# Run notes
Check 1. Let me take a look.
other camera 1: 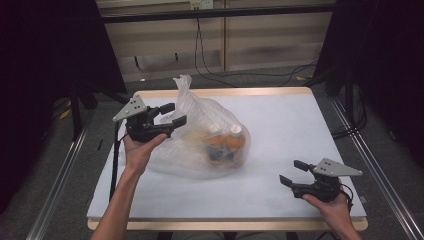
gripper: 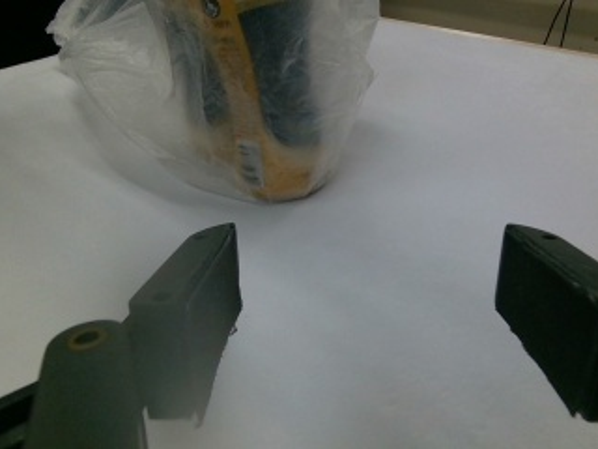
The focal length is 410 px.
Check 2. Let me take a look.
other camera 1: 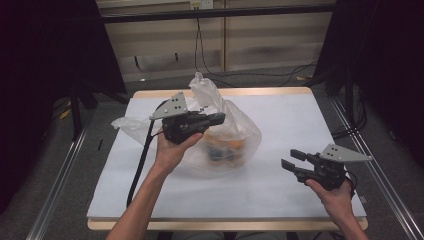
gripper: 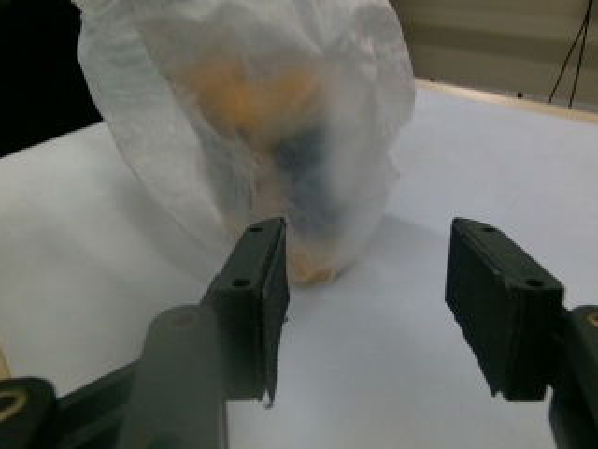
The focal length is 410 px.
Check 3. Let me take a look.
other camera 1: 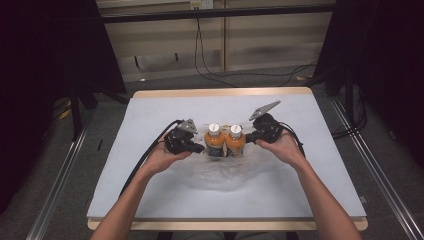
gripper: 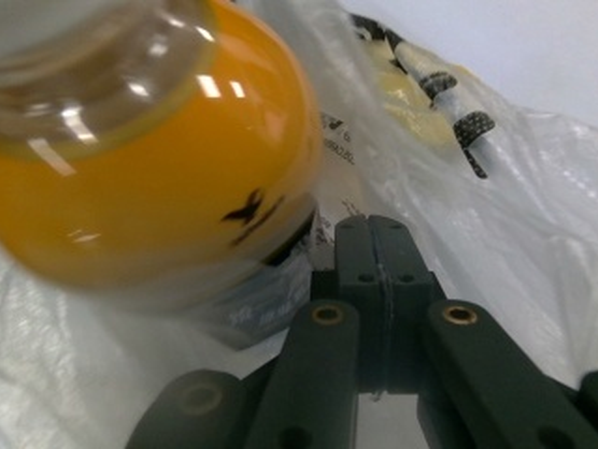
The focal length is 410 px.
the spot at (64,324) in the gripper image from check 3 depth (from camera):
19.8 centimetres
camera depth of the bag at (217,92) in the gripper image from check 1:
22.1 centimetres
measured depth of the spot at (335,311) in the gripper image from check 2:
26.0 centimetres
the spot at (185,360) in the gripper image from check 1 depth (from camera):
6.8 centimetres
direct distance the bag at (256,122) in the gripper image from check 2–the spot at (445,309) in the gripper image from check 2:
15.8 centimetres
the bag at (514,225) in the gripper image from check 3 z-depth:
18.4 centimetres
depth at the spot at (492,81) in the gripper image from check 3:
21.6 centimetres
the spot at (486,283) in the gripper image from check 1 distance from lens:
19.2 centimetres
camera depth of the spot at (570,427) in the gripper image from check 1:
13.9 centimetres
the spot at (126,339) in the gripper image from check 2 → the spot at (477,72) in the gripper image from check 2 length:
164.0 centimetres
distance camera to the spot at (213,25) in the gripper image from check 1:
19.0 centimetres
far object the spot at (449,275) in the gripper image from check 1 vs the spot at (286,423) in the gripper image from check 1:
the spot at (449,275) in the gripper image from check 1
